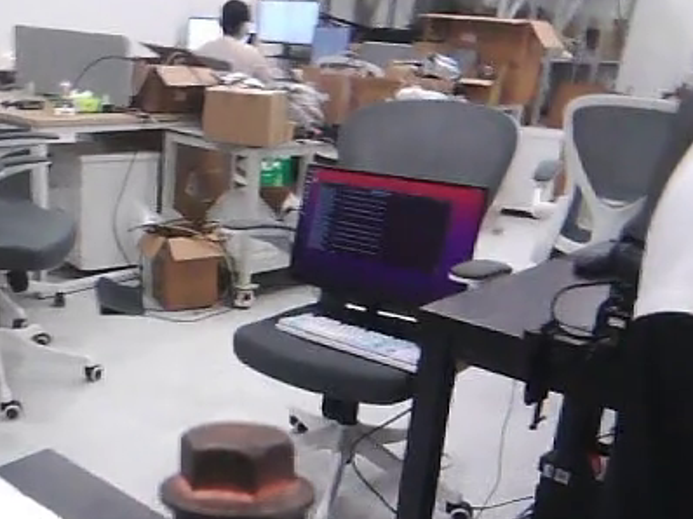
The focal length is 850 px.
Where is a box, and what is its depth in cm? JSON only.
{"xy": [239, 114], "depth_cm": 318.2}
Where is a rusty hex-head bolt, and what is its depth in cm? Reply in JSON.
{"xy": [239, 478], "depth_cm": 10.4}
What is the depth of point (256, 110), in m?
3.131
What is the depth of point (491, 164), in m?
1.857
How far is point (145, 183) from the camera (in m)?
3.586
